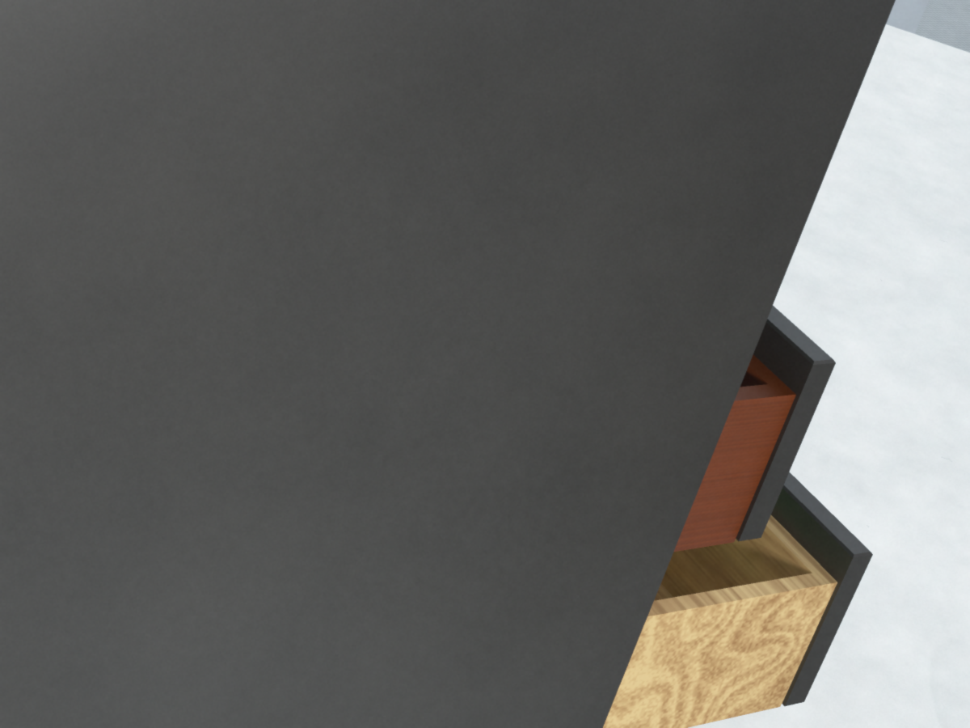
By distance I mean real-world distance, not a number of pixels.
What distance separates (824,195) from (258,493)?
1.20 metres

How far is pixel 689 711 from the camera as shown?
0.84 meters

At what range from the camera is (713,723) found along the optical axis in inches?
41.47

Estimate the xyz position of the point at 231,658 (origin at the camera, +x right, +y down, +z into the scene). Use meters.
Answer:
(-0.081, 0.094, 0.633)

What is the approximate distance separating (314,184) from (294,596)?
15.5cm

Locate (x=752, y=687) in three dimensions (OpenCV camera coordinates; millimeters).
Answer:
(116, 141, 858)

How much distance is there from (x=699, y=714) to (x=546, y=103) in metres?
0.37

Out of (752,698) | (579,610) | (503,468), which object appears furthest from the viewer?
(752,698)

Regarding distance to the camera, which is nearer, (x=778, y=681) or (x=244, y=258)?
(x=244, y=258)

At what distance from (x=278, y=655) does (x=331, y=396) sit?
104mm

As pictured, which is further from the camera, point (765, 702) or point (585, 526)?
point (765, 702)

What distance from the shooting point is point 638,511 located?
70.1 cm

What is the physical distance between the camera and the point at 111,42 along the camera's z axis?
0.48 meters

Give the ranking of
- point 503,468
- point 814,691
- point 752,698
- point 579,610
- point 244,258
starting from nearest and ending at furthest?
point 244,258 → point 503,468 → point 579,610 → point 752,698 → point 814,691

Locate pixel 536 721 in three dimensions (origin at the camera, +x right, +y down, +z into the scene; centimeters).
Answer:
(1.9, 13.4, 74.2)

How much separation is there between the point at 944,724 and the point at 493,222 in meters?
0.64

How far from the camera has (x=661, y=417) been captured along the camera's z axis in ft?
2.22

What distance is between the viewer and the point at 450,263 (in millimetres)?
583

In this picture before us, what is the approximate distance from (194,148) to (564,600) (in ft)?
0.86

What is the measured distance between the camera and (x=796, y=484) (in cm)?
87.3

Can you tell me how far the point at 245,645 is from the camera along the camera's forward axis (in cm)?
63.3

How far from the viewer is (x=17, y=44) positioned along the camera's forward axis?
0.47 metres
